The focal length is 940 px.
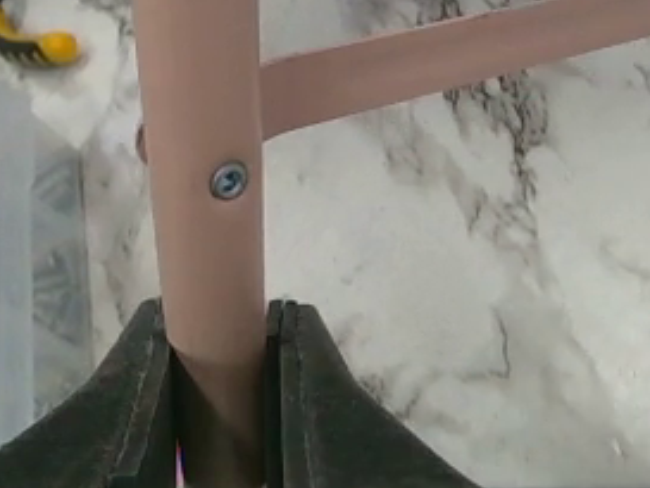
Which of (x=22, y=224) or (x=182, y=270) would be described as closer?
(x=182, y=270)

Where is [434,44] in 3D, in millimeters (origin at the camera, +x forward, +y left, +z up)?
(127, -15, 27)

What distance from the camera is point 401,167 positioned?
26.5 centimetres

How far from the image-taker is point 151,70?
10.0cm

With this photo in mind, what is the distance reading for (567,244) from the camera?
227 millimetres

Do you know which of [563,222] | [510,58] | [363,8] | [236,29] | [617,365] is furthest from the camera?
[363,8]

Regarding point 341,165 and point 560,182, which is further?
point 341,165

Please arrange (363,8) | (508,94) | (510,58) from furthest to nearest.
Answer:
(363,8) > (508,94) > (510,58)

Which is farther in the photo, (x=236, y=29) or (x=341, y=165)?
(x=341, y=165)

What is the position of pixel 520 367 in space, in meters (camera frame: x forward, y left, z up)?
(0.219, -0.045, -0.028)

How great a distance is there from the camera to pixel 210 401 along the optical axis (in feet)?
0.400

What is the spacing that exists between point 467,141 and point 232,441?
0.152 m

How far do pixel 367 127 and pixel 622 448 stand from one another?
12.2 cm

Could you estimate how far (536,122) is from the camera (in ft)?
0.816

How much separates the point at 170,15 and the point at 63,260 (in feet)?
0.744

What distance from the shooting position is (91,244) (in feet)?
1.044

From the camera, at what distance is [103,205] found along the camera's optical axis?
12.79 inches

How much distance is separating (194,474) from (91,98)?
10.28 inches

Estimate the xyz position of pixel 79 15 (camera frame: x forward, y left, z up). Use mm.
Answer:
(396, 106, 99)

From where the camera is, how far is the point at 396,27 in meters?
0.292

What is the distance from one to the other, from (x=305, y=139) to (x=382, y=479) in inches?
8.48

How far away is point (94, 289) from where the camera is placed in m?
0.307

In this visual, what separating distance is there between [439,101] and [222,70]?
0.580ft
